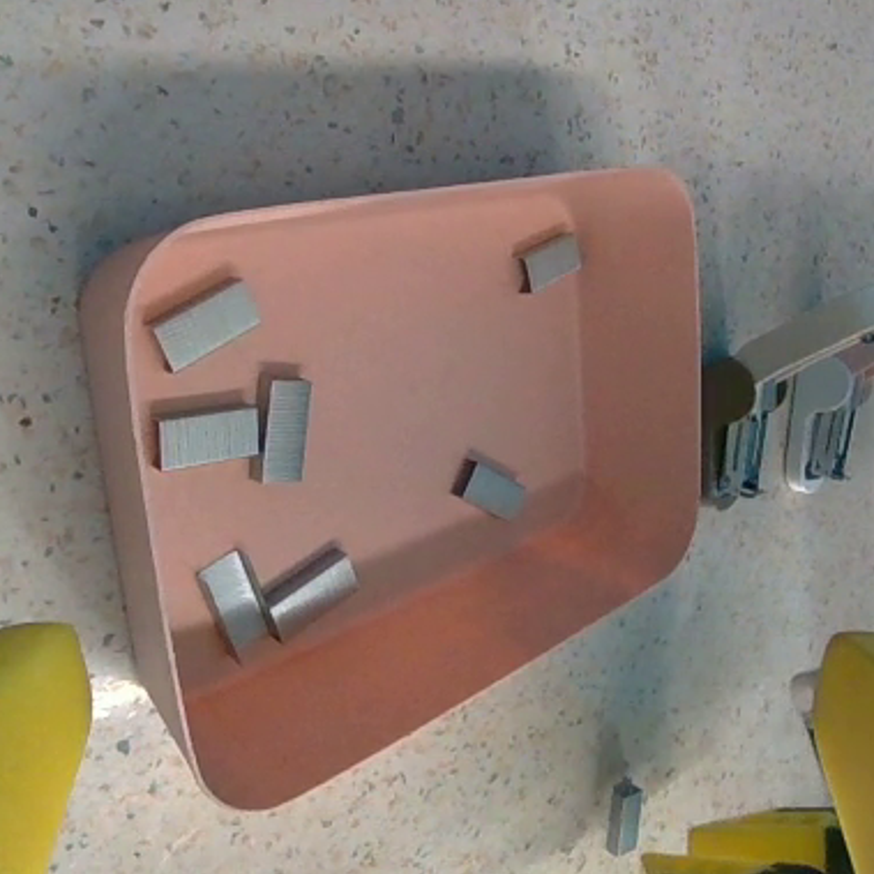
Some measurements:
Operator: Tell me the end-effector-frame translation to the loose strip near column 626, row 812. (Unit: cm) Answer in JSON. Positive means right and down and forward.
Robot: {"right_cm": 7.1, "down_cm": 25.4, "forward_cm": 16.6}
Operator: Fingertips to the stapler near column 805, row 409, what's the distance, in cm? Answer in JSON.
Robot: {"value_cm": 36.0}
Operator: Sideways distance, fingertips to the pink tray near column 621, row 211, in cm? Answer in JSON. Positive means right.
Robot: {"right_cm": 5.4}
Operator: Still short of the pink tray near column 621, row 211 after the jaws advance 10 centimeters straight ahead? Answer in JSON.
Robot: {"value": true}
